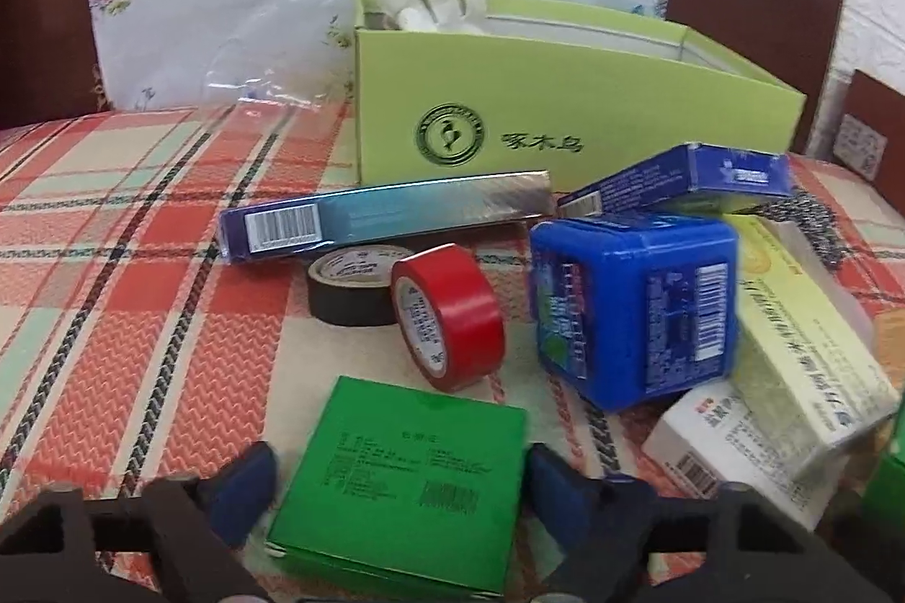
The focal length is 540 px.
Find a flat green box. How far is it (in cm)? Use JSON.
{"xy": [406, 483], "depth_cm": 13.1}
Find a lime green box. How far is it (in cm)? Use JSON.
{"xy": [572, 116], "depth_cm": 25.3}
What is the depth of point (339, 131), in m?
0.34
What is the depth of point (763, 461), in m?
0.14
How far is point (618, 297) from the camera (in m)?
0.14
